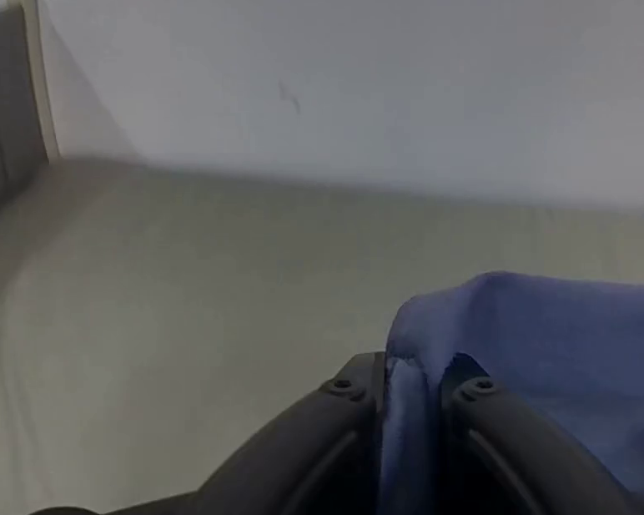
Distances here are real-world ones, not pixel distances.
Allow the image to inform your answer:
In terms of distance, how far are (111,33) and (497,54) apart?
775 mm

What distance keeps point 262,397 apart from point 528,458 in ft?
1.630

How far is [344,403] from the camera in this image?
9.3 centimetres

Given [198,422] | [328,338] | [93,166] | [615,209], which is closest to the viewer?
[198,422]

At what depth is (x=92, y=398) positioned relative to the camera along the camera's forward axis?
52.0cm

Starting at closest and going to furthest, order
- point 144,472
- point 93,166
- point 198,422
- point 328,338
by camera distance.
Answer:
point 144,472, point 198,422, point 328,338, point 93,166

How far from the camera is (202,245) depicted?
0.768 m

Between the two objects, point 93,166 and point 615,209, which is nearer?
point 615,209

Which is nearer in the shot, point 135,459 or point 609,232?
point 135,459

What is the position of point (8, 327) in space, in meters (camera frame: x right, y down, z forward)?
(-0.443, 0.119, 0.590)

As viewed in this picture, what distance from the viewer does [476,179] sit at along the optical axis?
904mm

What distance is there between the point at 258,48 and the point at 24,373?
664mm

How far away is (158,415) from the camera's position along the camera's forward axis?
511mm

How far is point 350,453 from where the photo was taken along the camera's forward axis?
8.4 cm

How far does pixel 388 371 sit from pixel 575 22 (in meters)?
0.839

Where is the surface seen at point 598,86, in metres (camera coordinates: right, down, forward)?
(0.519, -0.310, 0.743)

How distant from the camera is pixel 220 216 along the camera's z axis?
32.97 inches

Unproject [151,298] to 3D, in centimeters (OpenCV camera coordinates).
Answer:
(-24.4, 6.5, 66.2)

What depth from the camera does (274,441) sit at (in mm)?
82

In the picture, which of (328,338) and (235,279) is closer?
(328,338)

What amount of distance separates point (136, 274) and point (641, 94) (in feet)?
3.151

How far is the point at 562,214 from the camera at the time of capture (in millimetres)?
857

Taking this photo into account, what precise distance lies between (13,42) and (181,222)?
0.537 meters
